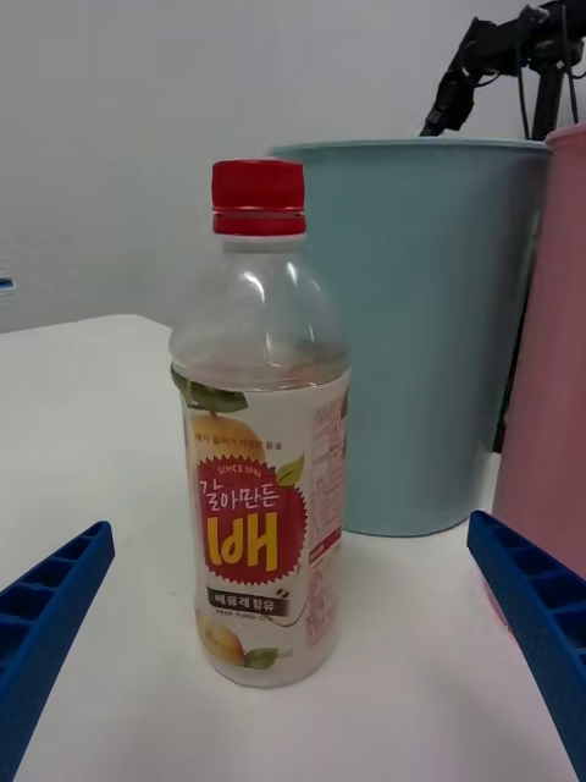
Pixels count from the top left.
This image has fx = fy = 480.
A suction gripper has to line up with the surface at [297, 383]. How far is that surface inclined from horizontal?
69 degrees
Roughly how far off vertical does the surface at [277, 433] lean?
3 degrees
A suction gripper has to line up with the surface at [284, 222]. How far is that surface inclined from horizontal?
90 degrees
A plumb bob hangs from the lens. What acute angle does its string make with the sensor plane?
23 degrees
